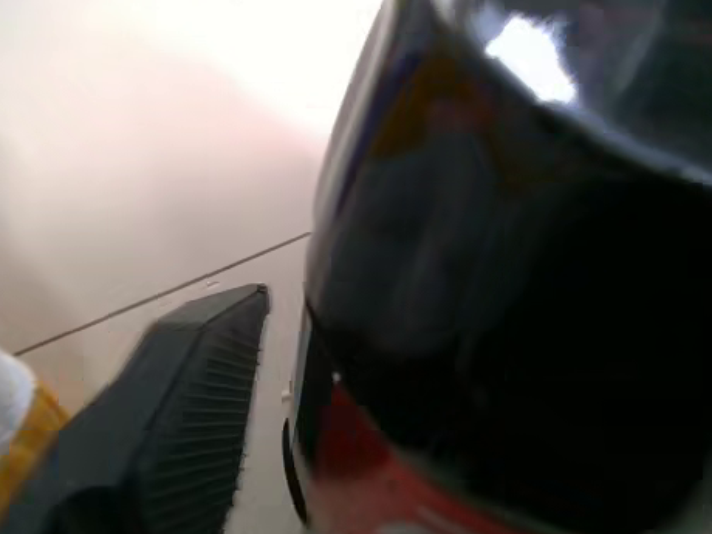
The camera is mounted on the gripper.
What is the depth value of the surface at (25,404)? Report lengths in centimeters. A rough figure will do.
Roughly 12 cm.
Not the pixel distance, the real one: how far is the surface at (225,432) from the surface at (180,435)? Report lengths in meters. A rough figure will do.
About 0.01 m.
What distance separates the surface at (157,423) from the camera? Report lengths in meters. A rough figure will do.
0.06 m.
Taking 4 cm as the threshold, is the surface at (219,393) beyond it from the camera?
Yes.
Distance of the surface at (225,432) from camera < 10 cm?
Yes.
